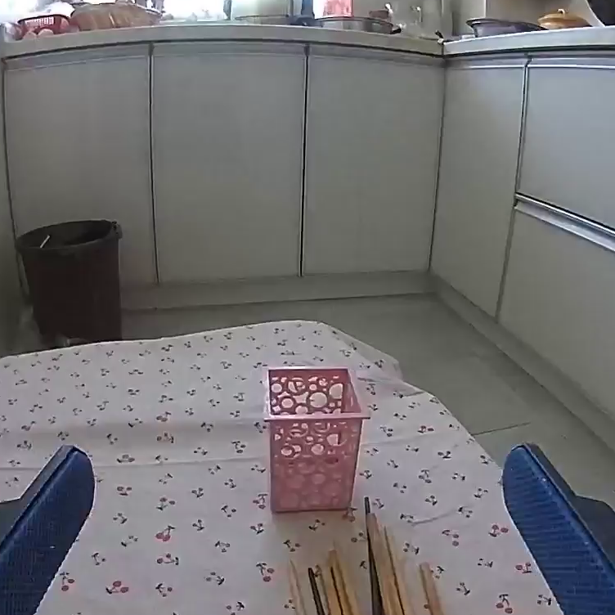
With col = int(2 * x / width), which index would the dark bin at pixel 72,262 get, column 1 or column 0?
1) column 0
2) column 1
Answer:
1) column 0
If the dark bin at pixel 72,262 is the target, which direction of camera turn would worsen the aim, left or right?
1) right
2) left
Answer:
1) right
